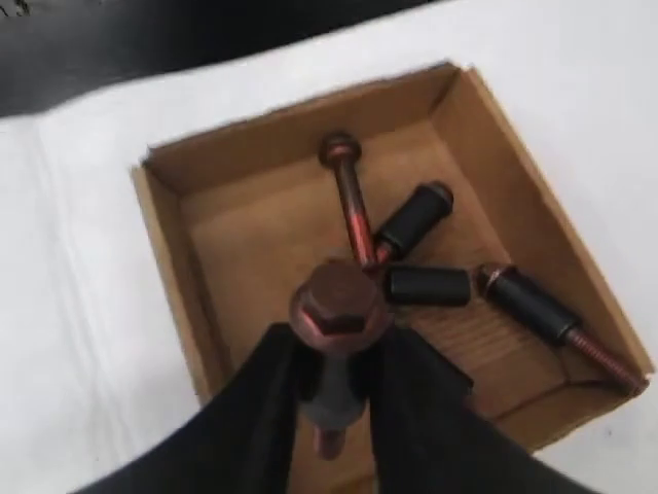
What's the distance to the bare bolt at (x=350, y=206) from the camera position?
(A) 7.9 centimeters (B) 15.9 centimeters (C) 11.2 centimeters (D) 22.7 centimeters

(D)

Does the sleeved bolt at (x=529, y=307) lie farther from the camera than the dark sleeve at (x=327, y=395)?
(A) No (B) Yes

(B)

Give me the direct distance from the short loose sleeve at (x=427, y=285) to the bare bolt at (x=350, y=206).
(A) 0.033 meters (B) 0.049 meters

(B)

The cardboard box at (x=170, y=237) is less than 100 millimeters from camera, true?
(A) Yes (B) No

(B)

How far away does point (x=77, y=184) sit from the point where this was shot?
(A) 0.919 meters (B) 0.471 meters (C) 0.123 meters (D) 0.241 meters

(D)

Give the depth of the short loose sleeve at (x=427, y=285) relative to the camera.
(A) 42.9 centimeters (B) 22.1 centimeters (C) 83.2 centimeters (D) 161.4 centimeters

(B)

